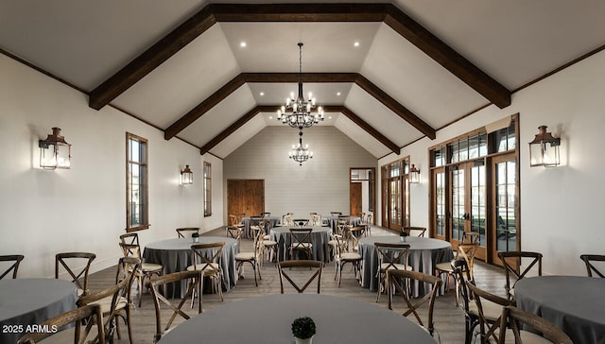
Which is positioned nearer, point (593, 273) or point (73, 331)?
point (73, 331)

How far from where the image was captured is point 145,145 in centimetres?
891

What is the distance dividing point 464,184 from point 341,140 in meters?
8.59

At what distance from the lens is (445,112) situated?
27.6 ft

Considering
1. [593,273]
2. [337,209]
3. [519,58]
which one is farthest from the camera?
[337,209]

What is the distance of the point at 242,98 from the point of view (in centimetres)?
1118

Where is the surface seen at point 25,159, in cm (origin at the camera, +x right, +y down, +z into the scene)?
(-385, -18, 491)

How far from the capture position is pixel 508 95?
615cm

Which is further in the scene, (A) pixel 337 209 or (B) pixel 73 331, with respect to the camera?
(A) pixel 337 209

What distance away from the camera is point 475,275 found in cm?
601

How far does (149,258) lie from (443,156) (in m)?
7.51

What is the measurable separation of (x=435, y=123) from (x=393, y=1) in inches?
173

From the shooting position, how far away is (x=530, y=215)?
18.2 ft

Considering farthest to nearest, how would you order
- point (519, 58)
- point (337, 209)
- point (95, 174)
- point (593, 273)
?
point (337, 209) → point (95, 174) → point (519, 58) → point (593, 273)

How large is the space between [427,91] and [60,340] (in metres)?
7.69

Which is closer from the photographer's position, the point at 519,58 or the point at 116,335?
the point at 116,335

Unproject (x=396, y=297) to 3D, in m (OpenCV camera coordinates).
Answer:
(1.29, 1.72, 4.86)

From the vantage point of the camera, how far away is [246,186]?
16.3 meters

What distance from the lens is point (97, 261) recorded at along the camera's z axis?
21.4 feet

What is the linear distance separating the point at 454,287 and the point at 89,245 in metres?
6.16

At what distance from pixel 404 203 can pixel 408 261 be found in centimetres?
820

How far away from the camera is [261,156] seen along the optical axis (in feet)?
53.3

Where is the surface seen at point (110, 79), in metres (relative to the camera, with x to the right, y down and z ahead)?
(-3.46, -1.66, 6.36)
